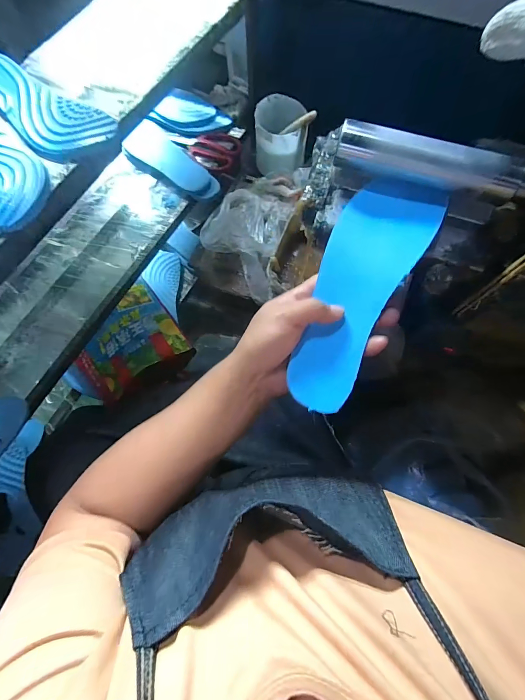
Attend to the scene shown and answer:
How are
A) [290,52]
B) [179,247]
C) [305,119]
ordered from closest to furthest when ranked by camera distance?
[305,119], [290,52], [179,247]

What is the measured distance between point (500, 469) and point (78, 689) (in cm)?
75.4

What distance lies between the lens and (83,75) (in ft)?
1.44

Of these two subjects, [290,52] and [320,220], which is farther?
[290,52]

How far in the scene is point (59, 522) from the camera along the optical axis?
283 millimetres

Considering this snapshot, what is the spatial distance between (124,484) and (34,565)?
0.08 m

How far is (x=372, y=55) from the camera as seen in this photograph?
1.804ft

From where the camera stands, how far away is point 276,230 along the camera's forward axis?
0.48m

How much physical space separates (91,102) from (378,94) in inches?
19.27

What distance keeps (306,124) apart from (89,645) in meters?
0.65

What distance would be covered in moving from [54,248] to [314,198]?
1.656 ft

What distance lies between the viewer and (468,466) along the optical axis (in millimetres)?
685

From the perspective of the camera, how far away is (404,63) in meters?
0.53

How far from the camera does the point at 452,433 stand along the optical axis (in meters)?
0.72

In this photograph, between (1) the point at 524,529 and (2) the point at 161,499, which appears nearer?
(2) the point at 161,499

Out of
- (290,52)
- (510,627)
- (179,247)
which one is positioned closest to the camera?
(510,627)

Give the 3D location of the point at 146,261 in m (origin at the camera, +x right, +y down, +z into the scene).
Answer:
(-0.212, -0.163, 0.579)

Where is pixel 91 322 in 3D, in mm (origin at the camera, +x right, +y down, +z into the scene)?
(-286, -46, 526)

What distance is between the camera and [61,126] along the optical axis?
1.294ft

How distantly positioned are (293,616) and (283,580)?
0.02m

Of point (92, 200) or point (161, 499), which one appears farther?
point (92, 200)

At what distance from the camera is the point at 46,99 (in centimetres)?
41.1

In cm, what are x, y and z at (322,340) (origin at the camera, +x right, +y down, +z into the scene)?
(5.5, -0.8, 28.9)
